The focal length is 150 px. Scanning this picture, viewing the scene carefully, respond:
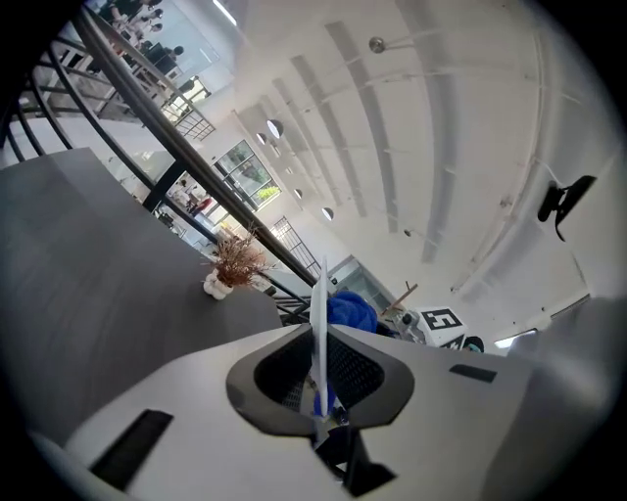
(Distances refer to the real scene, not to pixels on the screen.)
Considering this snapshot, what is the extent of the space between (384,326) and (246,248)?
457 mm

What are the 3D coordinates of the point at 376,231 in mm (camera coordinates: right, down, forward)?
(2168, -730, 4828)

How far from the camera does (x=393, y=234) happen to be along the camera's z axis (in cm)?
443.2

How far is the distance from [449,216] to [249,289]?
344.5 cm

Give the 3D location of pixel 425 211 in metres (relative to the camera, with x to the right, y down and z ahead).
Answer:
(2.497, -0.912, 2.781)

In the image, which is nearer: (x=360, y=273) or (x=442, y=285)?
(x=442, y=285)

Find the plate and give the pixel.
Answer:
(318, 324)

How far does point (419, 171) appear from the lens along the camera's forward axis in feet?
7.570

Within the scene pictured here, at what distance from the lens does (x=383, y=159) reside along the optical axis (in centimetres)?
284.5

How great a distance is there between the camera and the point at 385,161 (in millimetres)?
2861

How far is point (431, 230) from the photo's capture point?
2.859 m

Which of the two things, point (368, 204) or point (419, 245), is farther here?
point (368, 204)

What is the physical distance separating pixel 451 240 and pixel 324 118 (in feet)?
14.065

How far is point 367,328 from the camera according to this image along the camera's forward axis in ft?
0.583

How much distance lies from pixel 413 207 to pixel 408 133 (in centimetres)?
167.1

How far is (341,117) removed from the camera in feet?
9.199

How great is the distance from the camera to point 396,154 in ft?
8.201
